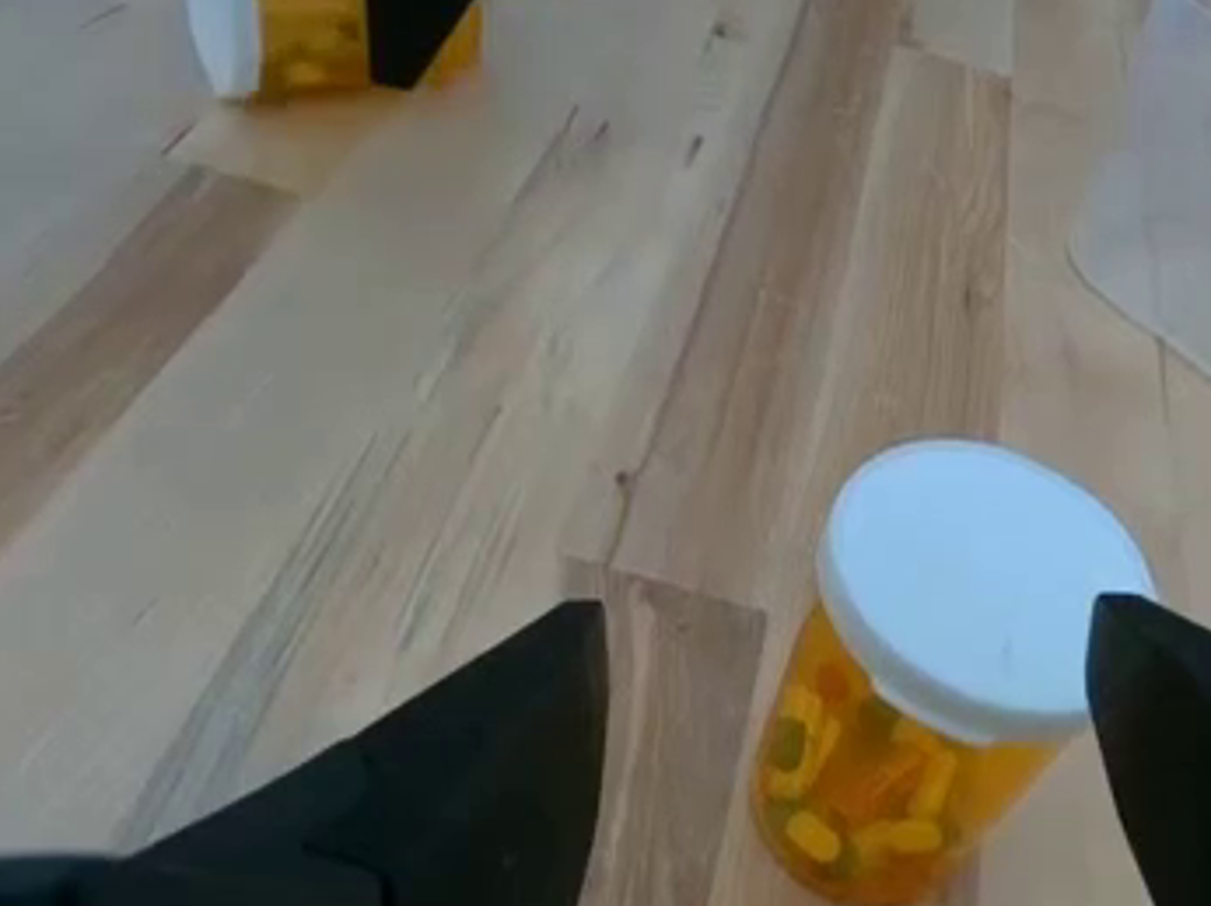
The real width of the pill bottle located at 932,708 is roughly 3.8 centimetres.
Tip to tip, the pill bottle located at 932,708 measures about 7.8 centimetres.
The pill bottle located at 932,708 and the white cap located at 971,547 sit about 2.4 centimetres from each other.
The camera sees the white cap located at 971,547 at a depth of 15.6 centimetres.
